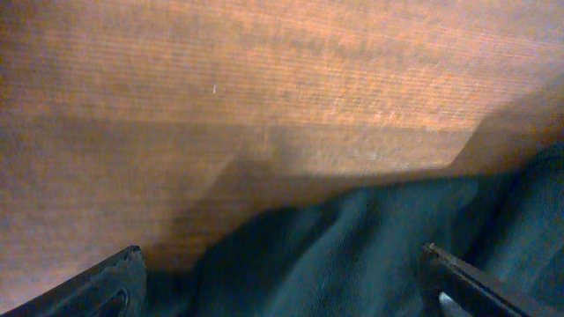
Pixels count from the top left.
How much more forward travel do the fingers need to be level with the large plain black fabric garment located at (318,260)?
(A) 6 mm
(B) 56 mm
(C) 26 mm
(D) 12 mm
-> (C) 26 mm
The large plain black fabric garment located at (318,260) is to the right of the end effector, true?
(A) Yes
(B) No
-> (A) Yes
